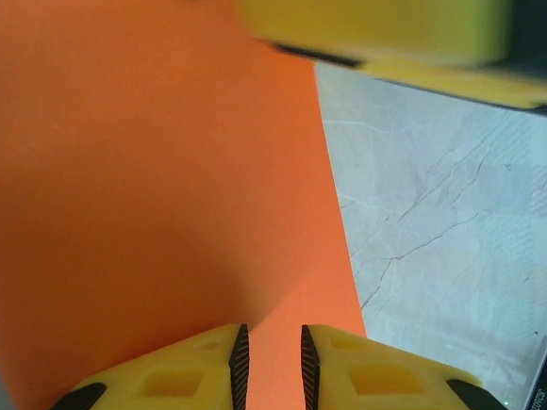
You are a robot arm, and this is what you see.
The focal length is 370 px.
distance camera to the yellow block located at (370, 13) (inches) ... 1.5
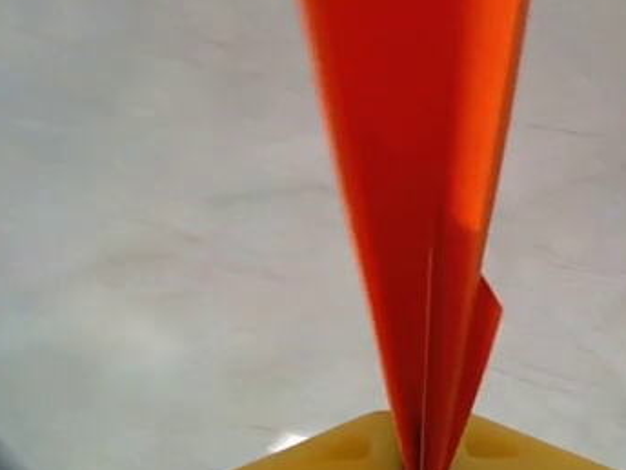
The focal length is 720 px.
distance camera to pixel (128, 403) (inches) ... 14.7
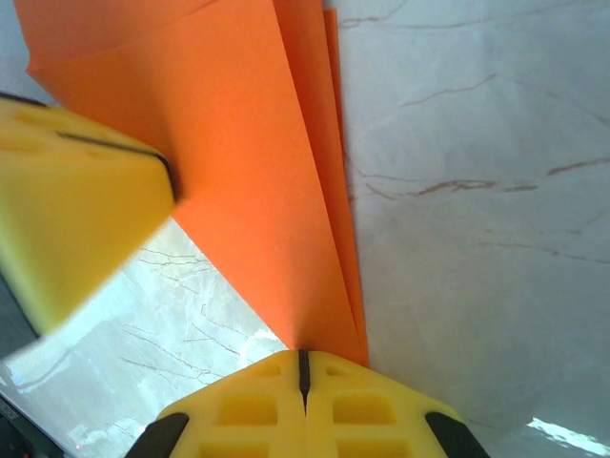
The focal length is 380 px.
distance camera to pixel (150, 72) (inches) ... 3.2
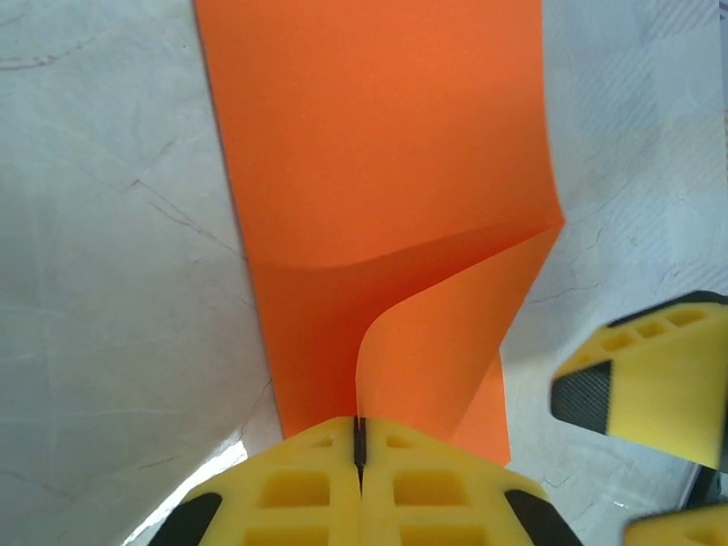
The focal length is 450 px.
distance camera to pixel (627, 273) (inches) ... 10.1
